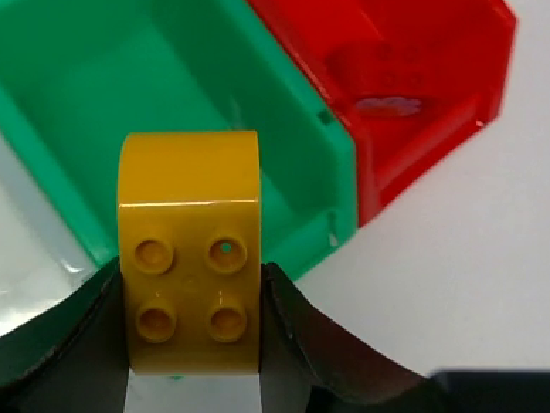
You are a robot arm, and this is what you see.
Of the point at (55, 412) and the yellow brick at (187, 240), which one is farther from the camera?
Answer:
The yellow brick at (187, 240)
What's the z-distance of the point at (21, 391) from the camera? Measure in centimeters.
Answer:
6.2 centimeters
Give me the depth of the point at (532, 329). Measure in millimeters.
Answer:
352 millimeters
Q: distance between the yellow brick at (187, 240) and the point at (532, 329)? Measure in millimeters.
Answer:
297 millimeters
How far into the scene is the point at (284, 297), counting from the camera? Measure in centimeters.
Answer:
11.4 centimeters
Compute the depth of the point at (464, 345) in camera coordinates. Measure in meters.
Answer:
0.336 meters
